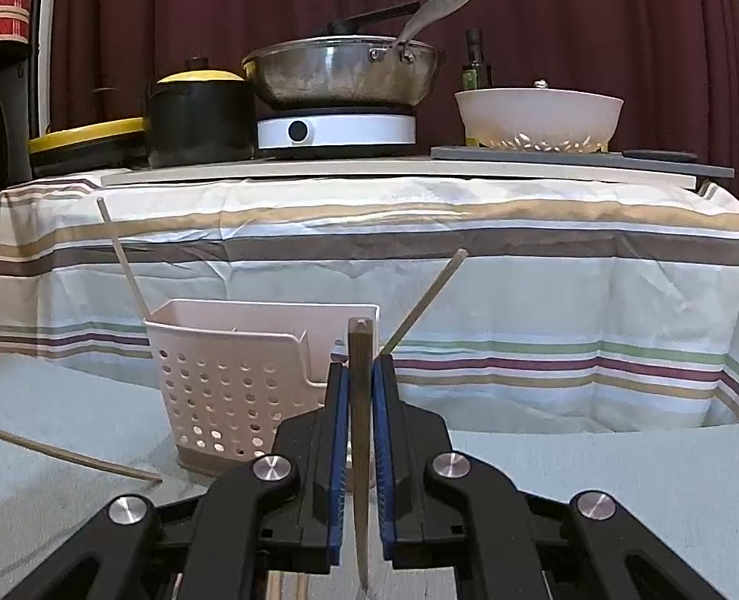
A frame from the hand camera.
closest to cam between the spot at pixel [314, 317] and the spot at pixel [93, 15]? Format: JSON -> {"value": "spot at pixel [314, 317]"}
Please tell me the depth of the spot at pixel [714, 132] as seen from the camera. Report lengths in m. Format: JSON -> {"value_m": 0.668}
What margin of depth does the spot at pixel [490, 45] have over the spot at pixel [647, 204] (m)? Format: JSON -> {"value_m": 0.437}
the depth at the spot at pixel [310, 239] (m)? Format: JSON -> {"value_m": 0.521}
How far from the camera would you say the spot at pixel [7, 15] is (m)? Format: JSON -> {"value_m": 0.721}
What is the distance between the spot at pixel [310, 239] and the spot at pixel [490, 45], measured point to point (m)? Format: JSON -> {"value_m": 0.671}
